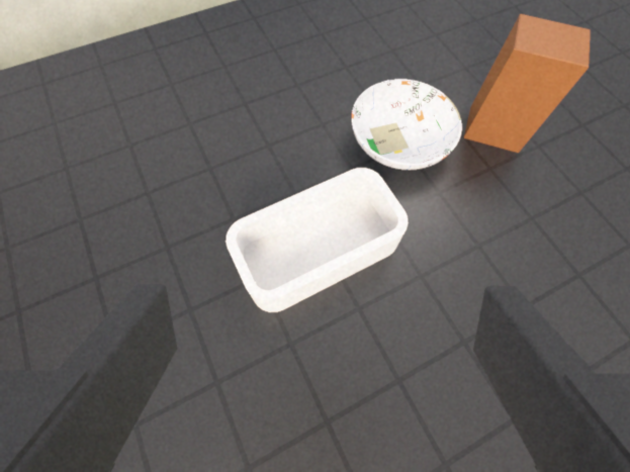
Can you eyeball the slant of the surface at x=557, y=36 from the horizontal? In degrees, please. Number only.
0

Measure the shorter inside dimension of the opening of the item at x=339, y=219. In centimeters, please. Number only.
5.4

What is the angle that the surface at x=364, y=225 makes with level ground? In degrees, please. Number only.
0

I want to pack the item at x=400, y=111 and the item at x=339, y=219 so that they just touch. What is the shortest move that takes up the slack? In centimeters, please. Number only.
2.1

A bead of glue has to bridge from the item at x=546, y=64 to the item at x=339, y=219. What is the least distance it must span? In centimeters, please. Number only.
11.5

